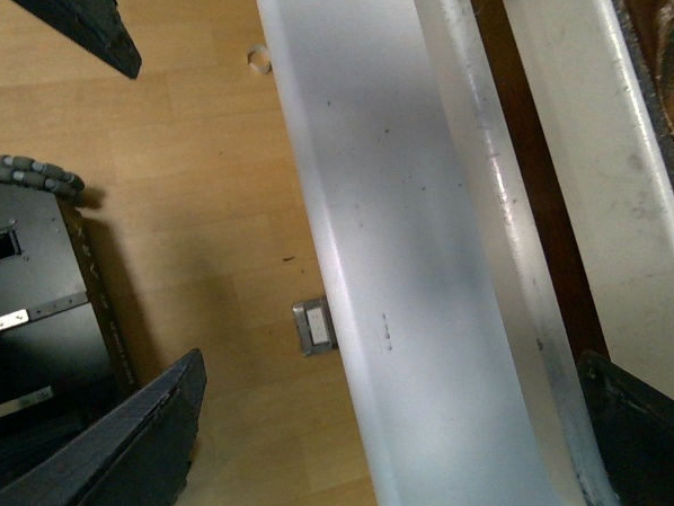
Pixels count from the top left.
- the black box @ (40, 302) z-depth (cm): 74.7
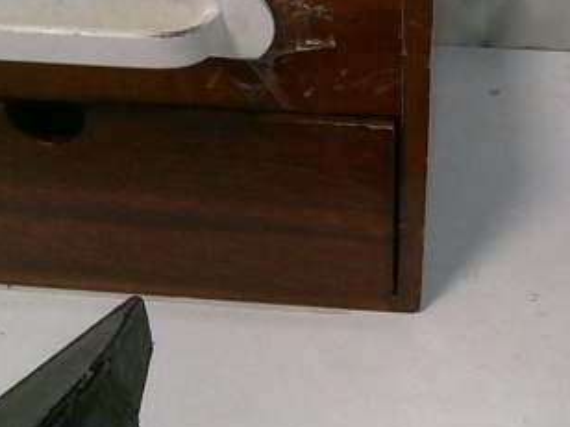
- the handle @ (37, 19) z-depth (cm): 30.8
